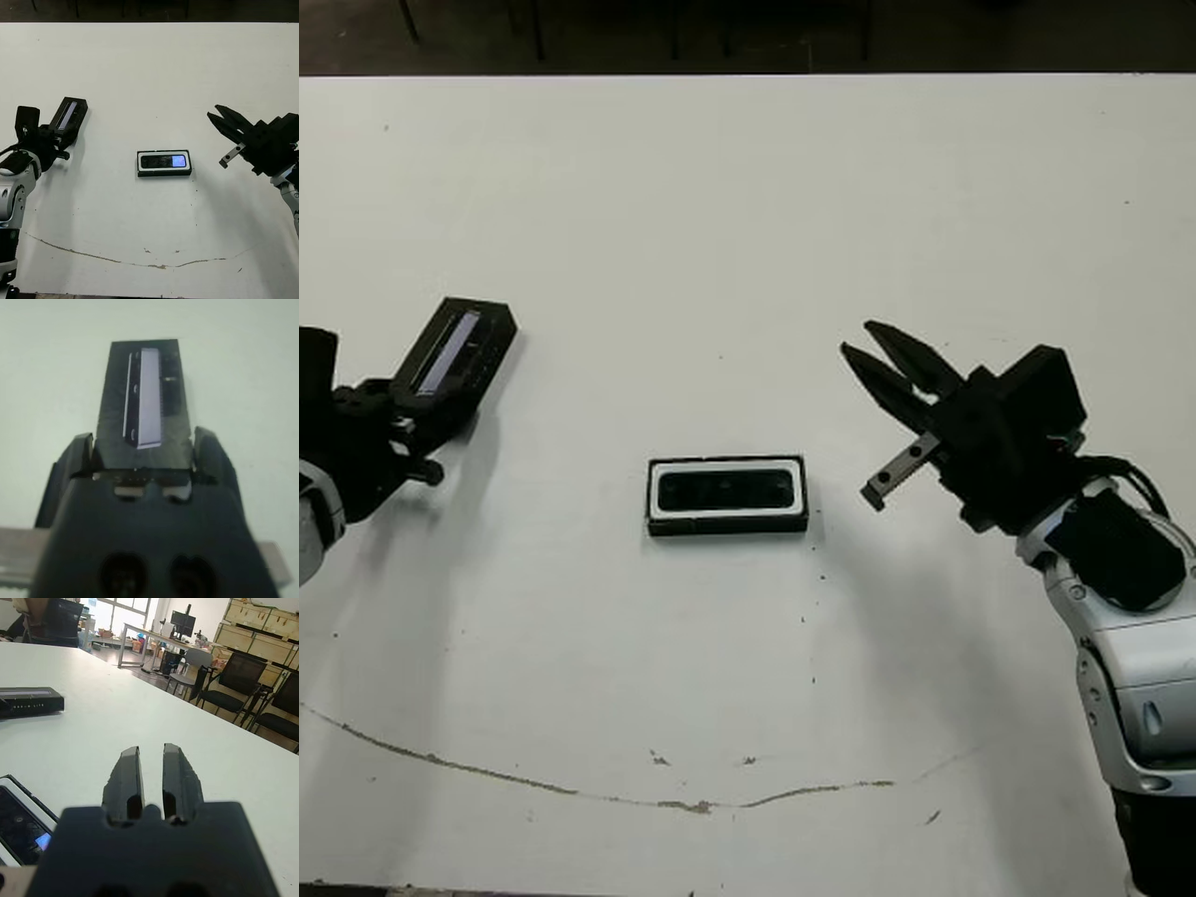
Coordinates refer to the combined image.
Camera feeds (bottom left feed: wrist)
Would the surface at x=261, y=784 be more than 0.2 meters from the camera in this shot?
Yes
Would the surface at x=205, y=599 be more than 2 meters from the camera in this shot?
Yes
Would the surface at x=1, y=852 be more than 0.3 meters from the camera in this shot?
No
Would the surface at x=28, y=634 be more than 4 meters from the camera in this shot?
No
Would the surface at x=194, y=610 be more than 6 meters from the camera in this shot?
No
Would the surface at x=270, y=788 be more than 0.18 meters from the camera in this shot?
Yes
